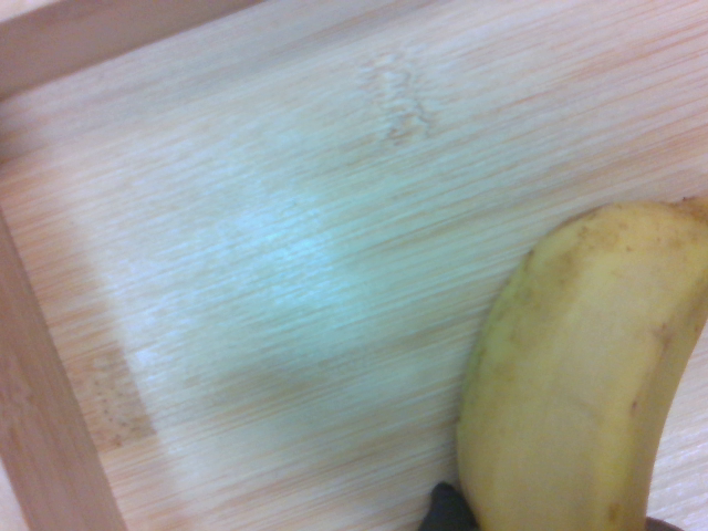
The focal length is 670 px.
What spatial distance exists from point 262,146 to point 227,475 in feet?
0.25

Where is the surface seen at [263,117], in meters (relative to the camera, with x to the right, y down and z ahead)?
(-0.021, -0.032, 0.151)

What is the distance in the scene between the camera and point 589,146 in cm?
15.2

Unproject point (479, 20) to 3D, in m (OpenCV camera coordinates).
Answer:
(0.028, -0.053, 0.151)

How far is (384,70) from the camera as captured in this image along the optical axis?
15.1 centimetres

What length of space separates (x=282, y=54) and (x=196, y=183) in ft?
0.11

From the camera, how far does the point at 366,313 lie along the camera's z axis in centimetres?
15.3

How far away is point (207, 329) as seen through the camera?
0.15m

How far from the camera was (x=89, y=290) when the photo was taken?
0.15 metres

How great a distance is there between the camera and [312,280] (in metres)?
0.15

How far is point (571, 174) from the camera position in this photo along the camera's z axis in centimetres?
15.2

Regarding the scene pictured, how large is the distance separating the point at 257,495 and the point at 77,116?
9.4 cm

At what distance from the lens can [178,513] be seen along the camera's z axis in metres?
0.15

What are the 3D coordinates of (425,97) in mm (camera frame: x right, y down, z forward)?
(16, -36, 152)

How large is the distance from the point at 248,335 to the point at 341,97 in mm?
58

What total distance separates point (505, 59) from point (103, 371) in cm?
11.5

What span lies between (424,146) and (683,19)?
0.06 m

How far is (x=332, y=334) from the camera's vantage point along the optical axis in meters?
0.15
